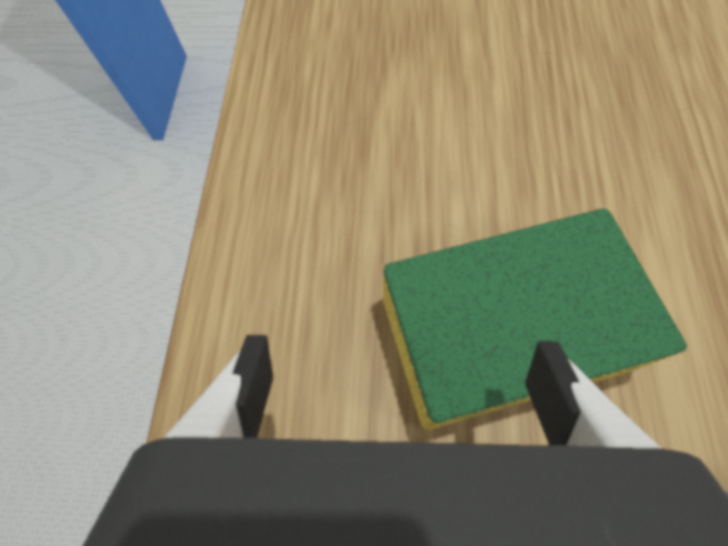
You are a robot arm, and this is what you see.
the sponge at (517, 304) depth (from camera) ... 7.2 inches.
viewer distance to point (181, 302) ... 9.2 inches.
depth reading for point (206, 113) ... 51.2 inches.
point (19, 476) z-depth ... 35.0 inches.
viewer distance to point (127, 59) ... 42.8 inches.
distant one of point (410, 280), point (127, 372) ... Point (127, 372).
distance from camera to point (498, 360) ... 6.8 inches.
